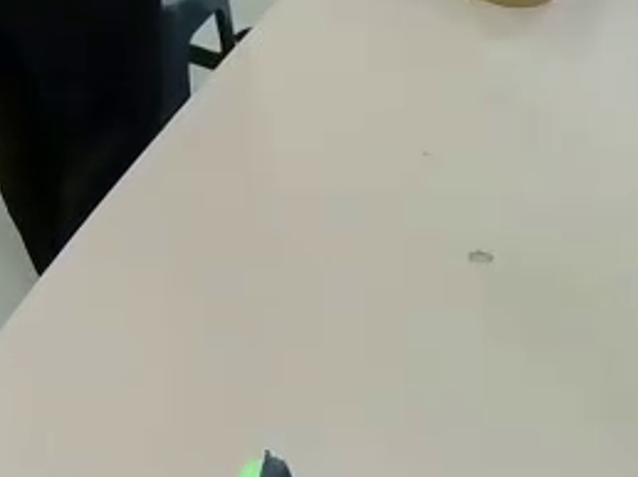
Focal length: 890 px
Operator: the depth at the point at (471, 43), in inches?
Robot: 28.6
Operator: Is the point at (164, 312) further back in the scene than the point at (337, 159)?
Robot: nope
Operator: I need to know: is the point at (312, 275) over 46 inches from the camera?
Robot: nope
